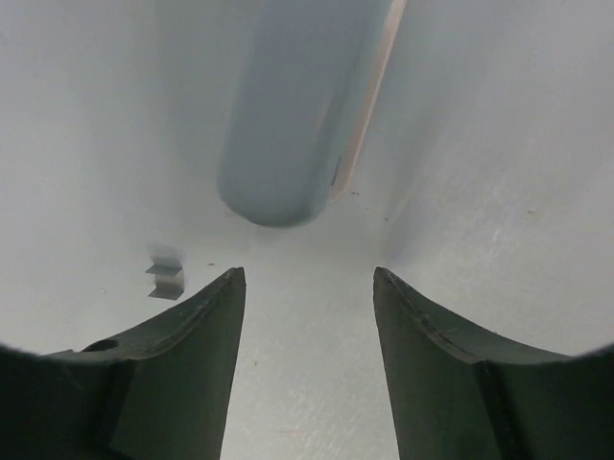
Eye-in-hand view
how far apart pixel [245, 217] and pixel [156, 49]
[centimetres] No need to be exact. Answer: 7cm.
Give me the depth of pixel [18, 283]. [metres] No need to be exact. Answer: 0.19m.
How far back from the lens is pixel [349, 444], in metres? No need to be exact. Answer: 0.19m.
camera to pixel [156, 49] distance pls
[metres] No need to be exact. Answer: 0.14m.
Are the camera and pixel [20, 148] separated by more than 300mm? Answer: No.
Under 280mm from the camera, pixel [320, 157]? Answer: Yes.
